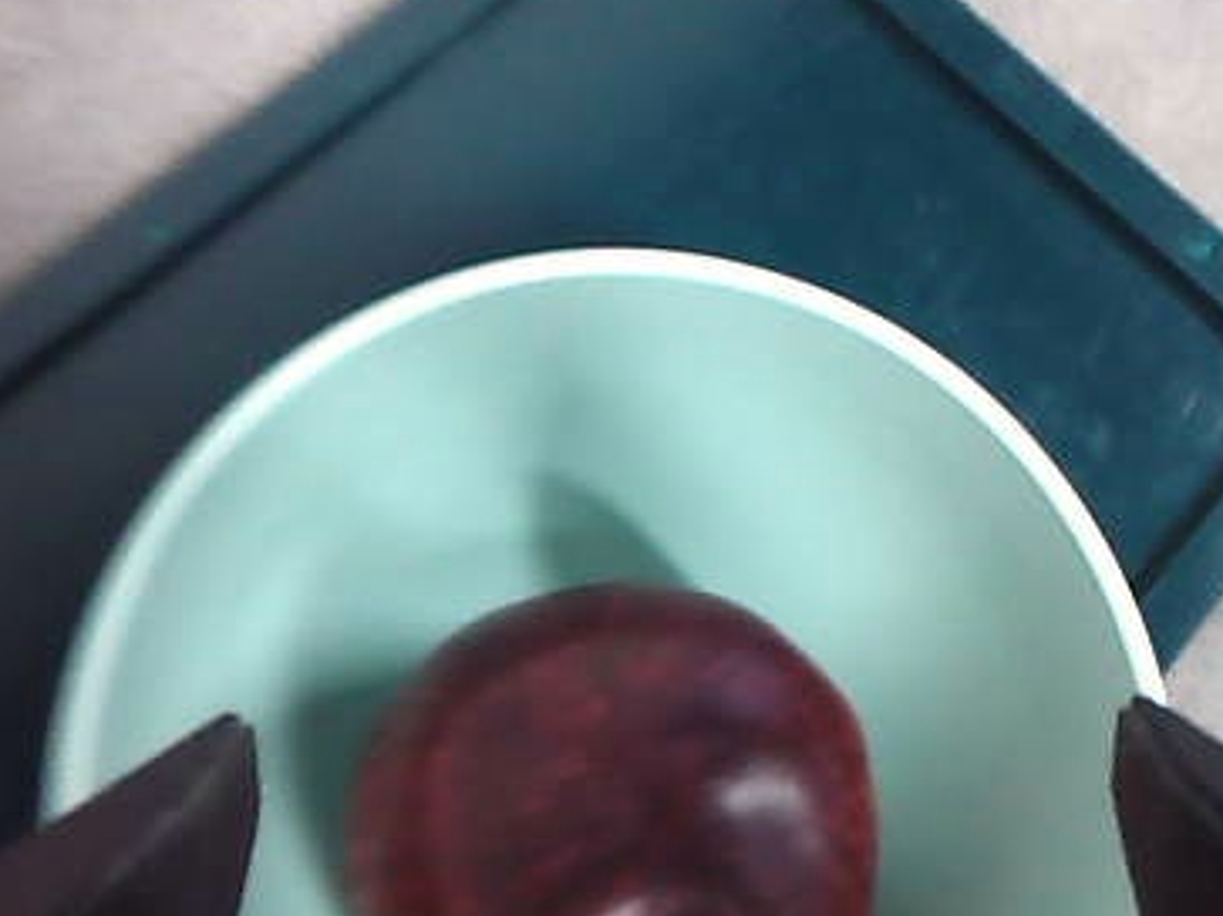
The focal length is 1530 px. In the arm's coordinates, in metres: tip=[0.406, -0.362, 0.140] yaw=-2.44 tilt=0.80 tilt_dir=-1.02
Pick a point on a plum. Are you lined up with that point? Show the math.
Plum: pixel (618, 853)
Spot straight below the gripper: (644, 831)
Error right in the picture ≈ -0.003 m
Error up in the picture ≈ -0.002 m
Picture right, in the arm's axes = (cos(yaw), sin(yaw)) = (cos(-2.44), sin(-2.44)) = (-0.764, -0.645)
Picture up, in the arm's axes = (-sin(yaw), cos(yaw)) = (0.645, -0.764)
Move = error right × picture right + error up × picture up = -0.003 × (-0.764, -0.645) + (-0.002) × (0.645, -0.764) = (0.001, 0.003) m
Target = tip + move = (0.406, -0.362) + (0.001, 0.003) = (0.407, -0.359) m
Length of the move = √(0.001² + 0.003²) = 0.003 m
Lined up (within 0.02 m)? 0.003 < 0.02, so yes
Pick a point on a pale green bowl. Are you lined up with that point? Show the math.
Pale green bowl: pixel (938, 449)
Spot straight below the gripper: (644, 831)
Error right in the picture ≈ 0.039 m
Error up in the picture ≈ 0.049 m
Picture right, in the arm's axes = (cos(yaw), sin(yaw)) = (cos(-2.44), sin(-2.44)) = (-0.764, -0.645)
Picture up, in the arm's axes = (-sin(yaw), cos(yaw)) = (0.645, -0.764)
Move = error right × picture right + error up × picture up = 0.039 × (-0.764, -0.645) + 0.049 × (0.645, -0.764) = (0.002, -0.063) m
Target = tip + move = (0.406, -0.362) + (0.002, -0.063) = (0.408, -0.425) m
Length of the move = √(0.002² + (-0.063)²) = 0.063 m
Lined up (within 0.02 m)? 0.063 ≥ 0.02, so no
